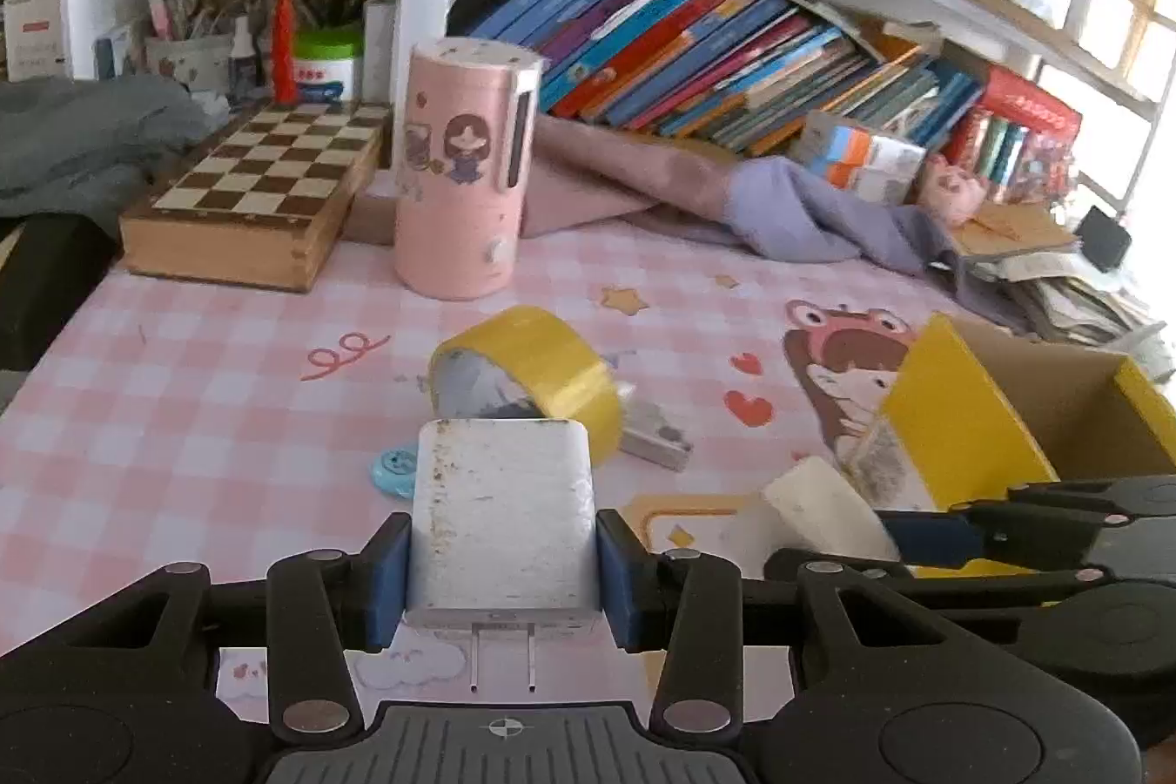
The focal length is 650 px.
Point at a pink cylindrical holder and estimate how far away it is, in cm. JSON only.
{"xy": [470, 103], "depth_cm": 36.0}
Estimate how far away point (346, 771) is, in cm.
5.2
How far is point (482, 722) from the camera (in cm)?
6.0
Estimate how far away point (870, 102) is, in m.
0.63
